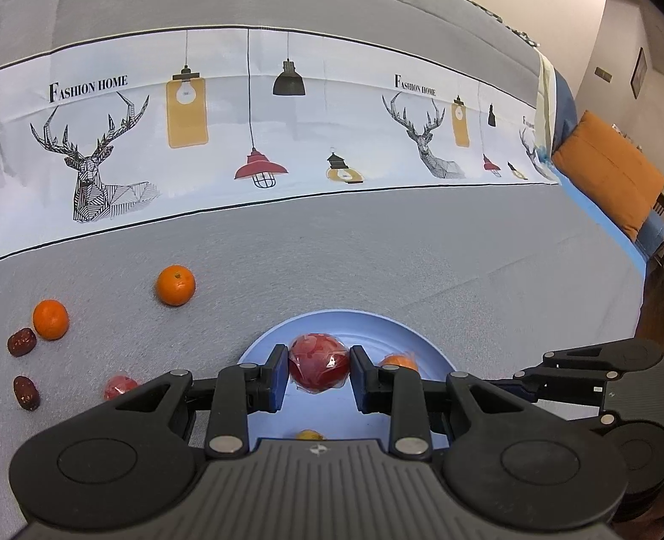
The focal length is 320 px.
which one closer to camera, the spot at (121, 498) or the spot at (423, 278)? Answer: spot at (121, 498)
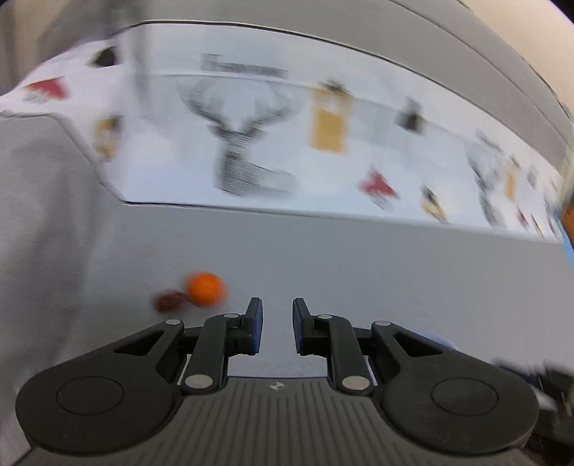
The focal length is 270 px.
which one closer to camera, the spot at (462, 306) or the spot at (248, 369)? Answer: spot at (248, 369)
